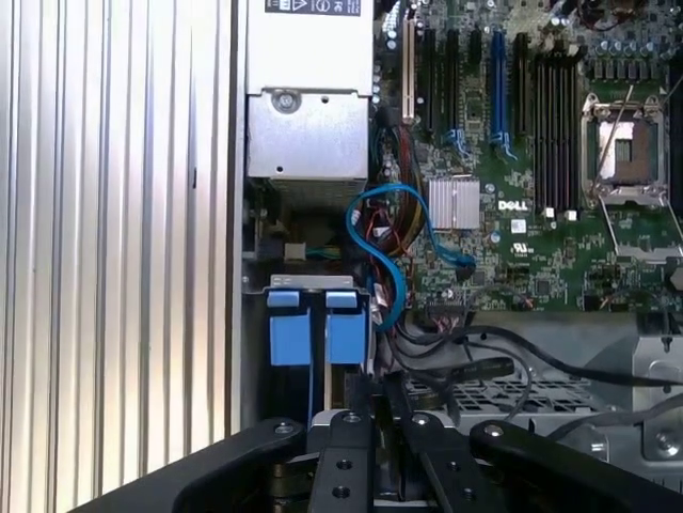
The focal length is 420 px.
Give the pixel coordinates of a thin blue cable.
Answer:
(396, 276)

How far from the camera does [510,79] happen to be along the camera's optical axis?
1.208 ft

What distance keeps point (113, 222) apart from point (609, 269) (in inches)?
17.33

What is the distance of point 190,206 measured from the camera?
37.4 centimetres

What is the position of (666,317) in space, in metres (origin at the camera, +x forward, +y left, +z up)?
(0.375, -0.292, -0.050)

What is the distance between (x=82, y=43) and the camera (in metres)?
0.374

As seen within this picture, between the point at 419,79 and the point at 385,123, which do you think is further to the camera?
the point at 419,79

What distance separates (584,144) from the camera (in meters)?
0.372

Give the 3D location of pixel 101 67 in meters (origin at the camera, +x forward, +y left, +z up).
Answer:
(0.374, 0.213, 0.174)

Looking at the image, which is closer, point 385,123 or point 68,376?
point 385,123

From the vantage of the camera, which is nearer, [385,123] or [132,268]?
[385,123]

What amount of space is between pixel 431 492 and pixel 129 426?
36.1 centimetres

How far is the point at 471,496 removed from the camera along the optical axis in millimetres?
80

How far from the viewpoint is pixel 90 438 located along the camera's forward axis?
0.364 meters

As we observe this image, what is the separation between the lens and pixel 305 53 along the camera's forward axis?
0.217 meters

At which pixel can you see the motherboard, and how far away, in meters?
[535,160], 0.369 meters

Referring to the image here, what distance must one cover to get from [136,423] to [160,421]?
0.021 meters

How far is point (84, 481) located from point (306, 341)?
0.941ft

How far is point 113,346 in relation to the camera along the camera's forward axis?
367 mm
